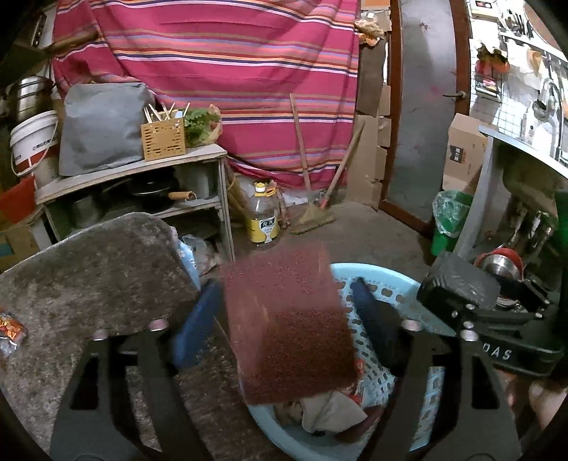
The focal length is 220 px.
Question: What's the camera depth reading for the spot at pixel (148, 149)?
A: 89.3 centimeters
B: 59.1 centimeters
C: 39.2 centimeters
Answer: B

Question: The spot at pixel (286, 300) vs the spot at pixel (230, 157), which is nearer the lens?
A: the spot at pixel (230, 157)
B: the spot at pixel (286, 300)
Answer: B

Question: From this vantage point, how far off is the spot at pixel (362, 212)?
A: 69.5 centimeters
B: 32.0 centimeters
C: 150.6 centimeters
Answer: C

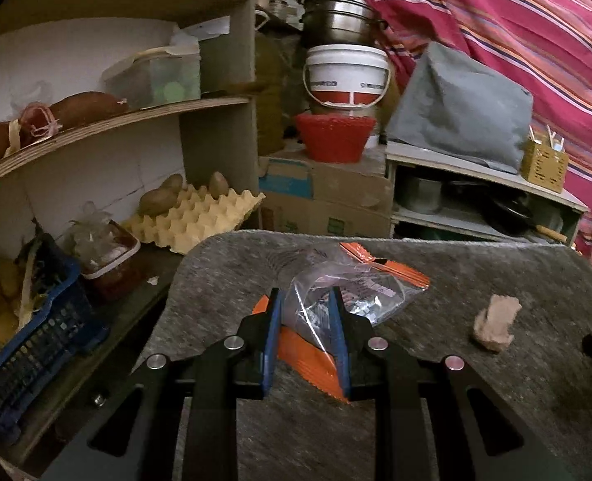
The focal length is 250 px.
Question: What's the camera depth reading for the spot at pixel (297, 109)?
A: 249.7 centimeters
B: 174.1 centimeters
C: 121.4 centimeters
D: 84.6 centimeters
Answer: D

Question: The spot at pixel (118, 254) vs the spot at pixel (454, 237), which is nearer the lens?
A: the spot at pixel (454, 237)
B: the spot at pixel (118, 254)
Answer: B

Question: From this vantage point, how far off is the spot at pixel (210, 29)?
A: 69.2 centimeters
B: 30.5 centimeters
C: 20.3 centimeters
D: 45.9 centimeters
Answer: D

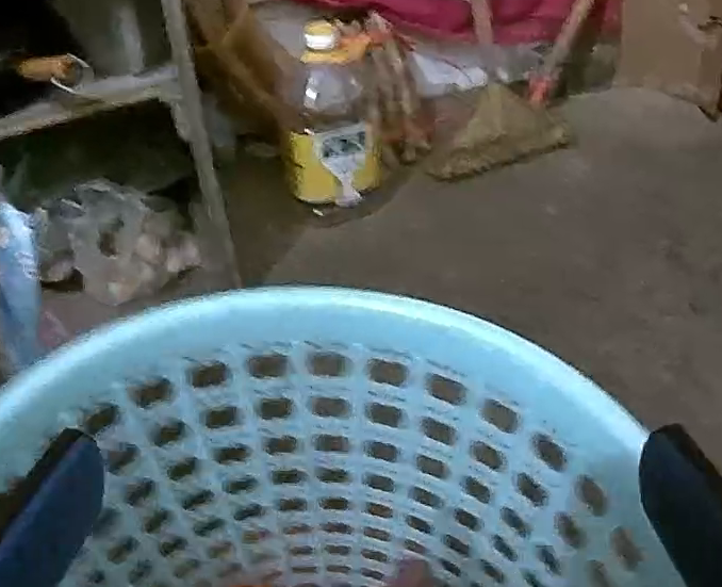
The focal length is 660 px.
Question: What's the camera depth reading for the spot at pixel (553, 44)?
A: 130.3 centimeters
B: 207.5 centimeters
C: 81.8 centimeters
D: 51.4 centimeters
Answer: A

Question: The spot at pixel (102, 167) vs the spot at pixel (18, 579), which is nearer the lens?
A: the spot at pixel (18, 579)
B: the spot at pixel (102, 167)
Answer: A

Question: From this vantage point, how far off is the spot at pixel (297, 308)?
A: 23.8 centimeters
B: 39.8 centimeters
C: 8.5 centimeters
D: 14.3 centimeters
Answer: A

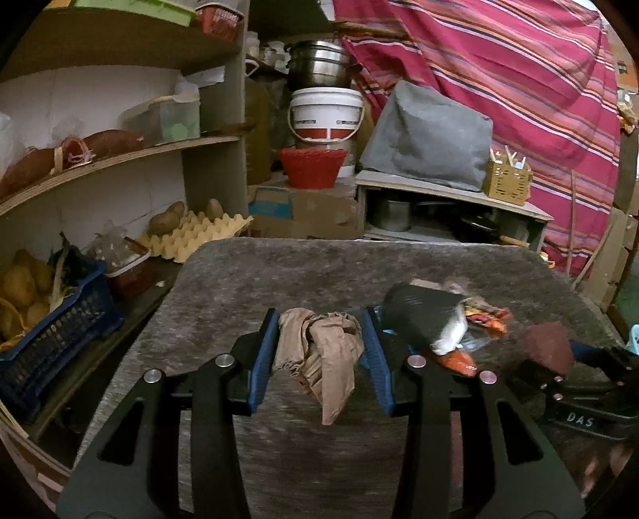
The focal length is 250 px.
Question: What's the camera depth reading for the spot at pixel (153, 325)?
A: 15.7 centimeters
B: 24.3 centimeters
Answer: B

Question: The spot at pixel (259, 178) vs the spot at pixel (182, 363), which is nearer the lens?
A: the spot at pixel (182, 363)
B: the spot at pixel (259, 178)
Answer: A

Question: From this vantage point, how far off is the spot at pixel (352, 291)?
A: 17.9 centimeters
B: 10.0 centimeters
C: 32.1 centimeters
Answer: C

